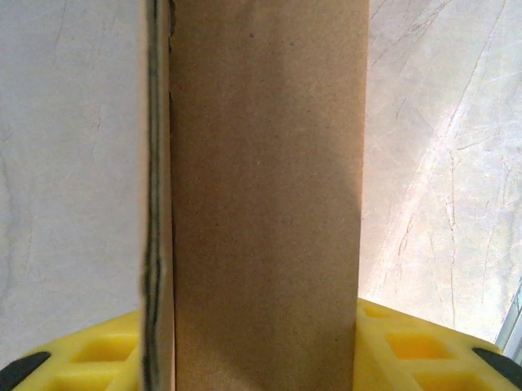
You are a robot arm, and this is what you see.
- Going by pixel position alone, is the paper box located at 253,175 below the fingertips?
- No
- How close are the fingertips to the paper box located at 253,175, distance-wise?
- About 45 mm
